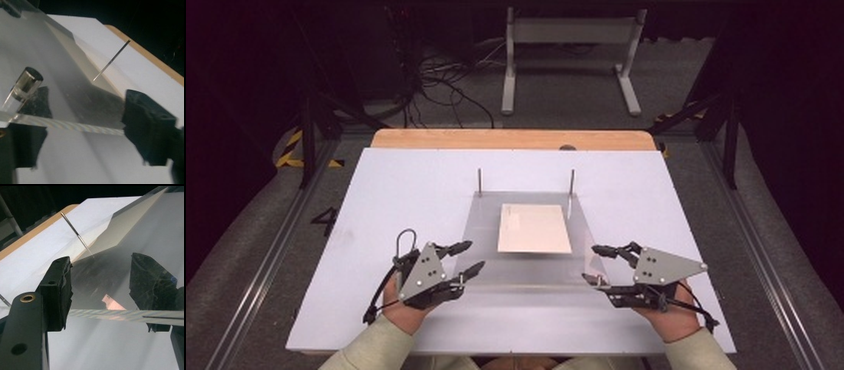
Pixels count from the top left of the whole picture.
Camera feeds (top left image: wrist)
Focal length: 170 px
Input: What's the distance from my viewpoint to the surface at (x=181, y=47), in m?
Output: 1.951 m
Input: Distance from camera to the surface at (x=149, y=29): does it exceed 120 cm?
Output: Yes
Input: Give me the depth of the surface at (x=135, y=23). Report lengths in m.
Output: 1.554 m
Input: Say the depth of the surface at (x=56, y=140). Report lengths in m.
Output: 0.215 m
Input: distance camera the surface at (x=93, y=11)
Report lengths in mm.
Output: 1248 mm
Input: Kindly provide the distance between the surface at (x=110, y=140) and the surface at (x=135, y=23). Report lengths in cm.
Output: 152.1 cm
